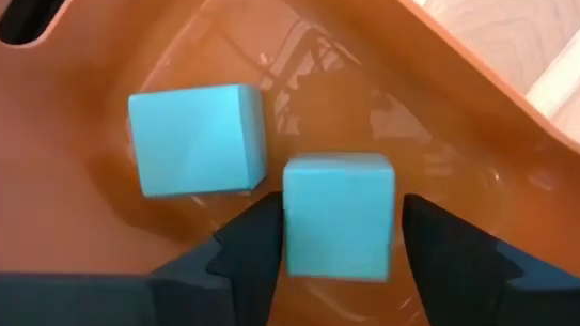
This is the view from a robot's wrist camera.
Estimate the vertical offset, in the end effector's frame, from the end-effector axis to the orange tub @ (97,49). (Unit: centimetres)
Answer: Go 4.8 centimetres up.
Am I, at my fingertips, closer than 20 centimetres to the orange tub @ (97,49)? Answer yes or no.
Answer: Yes
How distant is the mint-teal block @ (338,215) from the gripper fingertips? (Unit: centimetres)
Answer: 1.4 centimetres from the fingertips.
